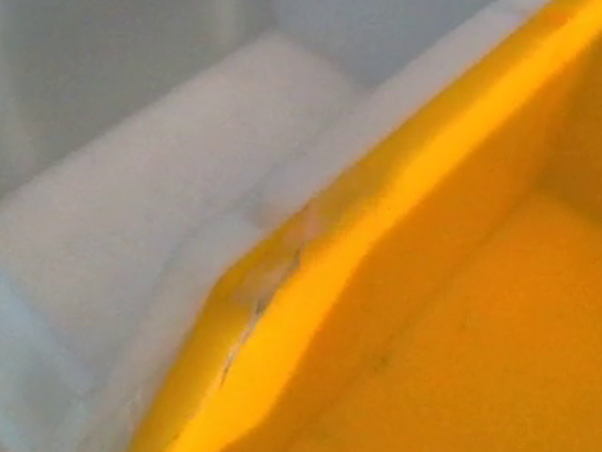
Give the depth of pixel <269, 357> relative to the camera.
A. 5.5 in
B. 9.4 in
A
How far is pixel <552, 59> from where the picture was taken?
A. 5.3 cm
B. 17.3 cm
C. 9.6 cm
B
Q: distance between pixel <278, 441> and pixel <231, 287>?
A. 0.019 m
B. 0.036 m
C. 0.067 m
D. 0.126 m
C
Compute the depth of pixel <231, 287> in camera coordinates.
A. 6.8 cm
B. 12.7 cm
B
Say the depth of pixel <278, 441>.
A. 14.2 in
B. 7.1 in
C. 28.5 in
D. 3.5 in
B
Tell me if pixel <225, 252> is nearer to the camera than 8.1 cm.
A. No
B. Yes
A
